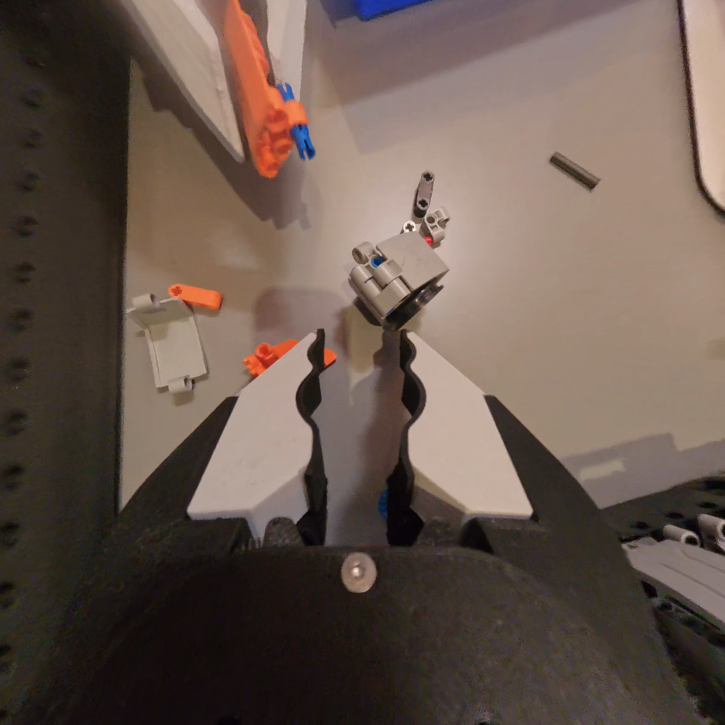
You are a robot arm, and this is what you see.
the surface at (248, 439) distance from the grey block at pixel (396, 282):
3.2 in
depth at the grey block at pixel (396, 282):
4.8 in
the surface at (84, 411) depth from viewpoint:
5.2 in
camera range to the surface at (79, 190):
5.7 in
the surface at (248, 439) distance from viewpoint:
3.1 in
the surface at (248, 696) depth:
1.5 in
